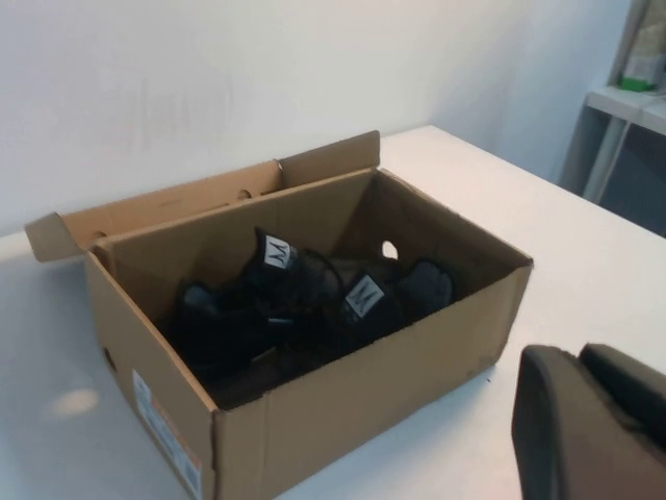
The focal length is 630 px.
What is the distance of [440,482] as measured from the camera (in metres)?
0.507

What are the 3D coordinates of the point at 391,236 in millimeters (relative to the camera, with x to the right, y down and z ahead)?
(67, -29, 680)

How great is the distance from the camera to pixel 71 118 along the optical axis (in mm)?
714

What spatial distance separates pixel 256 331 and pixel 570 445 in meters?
0.472

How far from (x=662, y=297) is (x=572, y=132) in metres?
0.766

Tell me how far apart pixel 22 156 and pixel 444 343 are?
0.506 m

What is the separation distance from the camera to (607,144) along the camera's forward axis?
56.73 inches

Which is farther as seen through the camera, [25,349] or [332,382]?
[25,349]

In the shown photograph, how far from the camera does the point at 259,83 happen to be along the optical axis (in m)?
0.844

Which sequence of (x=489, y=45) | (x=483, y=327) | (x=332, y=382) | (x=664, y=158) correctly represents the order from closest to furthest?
(x=332, y=382), (x=483, y=327), (x=489, y=45), (x=664, y=158)

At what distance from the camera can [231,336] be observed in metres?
0.532

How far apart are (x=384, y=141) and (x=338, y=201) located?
0.410 m

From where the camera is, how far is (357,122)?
0.998 meters

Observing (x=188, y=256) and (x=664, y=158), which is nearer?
(x=188, y=256)

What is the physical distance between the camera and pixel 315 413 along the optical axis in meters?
0.447

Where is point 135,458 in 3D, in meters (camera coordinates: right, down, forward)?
(-0.152, 0.153, 0.500)

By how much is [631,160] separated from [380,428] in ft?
3.881

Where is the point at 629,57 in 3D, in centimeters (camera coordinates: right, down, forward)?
(64.0, -44.1, 136.0)

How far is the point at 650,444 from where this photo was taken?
0.078 metres

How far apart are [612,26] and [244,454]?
1.215 meters

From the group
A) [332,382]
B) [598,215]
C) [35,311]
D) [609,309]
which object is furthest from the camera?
[598,215]

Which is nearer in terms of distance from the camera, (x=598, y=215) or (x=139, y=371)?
(x=139, y=371)

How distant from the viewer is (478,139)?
1.218 meters
